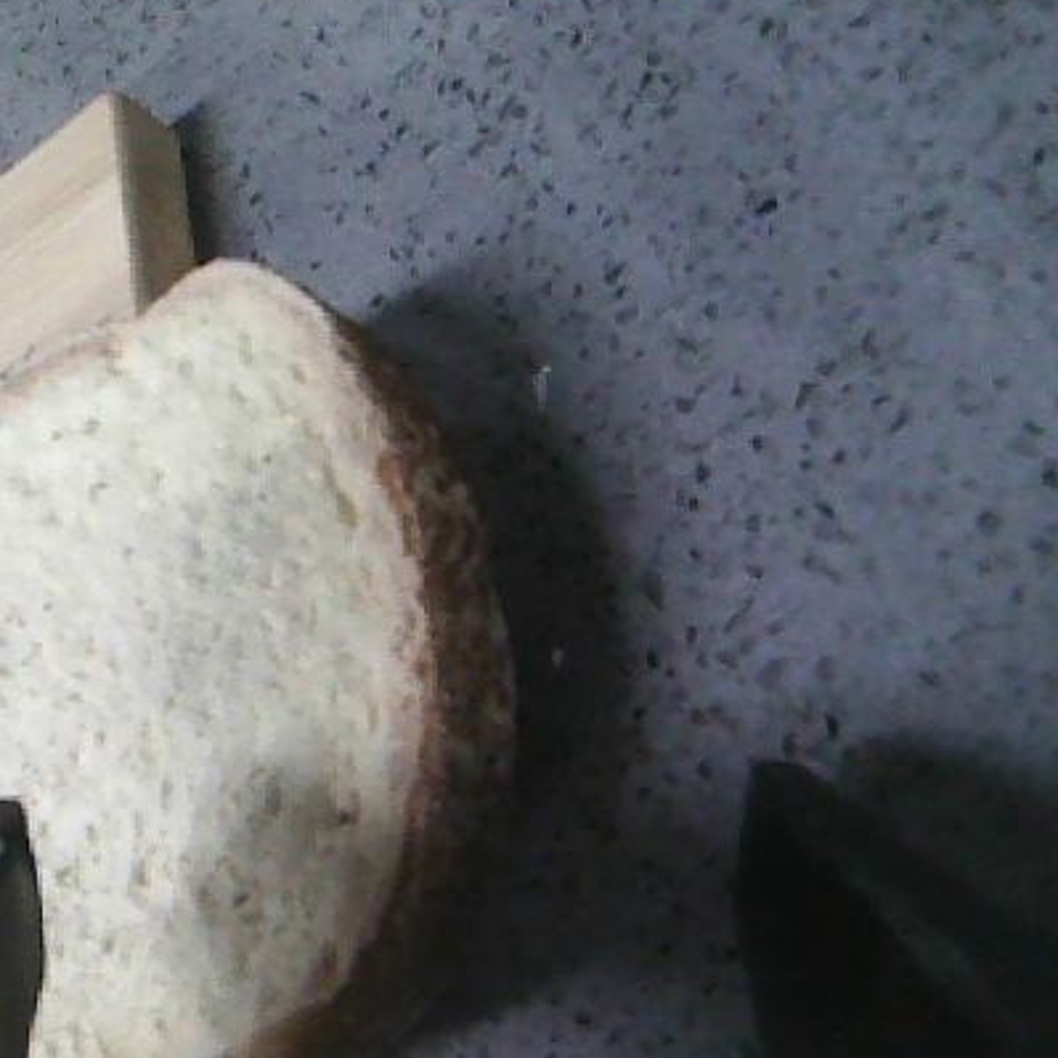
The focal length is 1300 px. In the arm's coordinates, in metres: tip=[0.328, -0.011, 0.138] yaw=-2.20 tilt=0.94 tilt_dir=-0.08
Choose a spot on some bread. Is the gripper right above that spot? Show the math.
Bread: at (165, 595)
Spot straight below the gripper: (474, 893)
Gap right in the picture ≈ -0.036 m
Gap up in the picture ≈ 0.037 m
Picture right, in the arm's axes = (cos(yaw), sin(yaw)) = (cos(-2.20), sin(-2.20)) = (-0.589, -0.808)
Picture up, in the arm's axes = (-sin(yaw), cos(yaw)) = (0.808, -0.589)
Move = gap right * picture right + gap up * picture up = -0.036 * (-0.589, -0.808) + 0.037 * (0.808, -0.589) = (0.051, 0.007) m
New position = tip + move = (0.328, -0.011) + (0.051, 0.007) = (0.379, -0.004) m
Length of the move = sqrt(0.051^2 + 0.007^2) = 0.051 m
Lined up (within 0.02 m)? 0.051 >= 0.02, so no
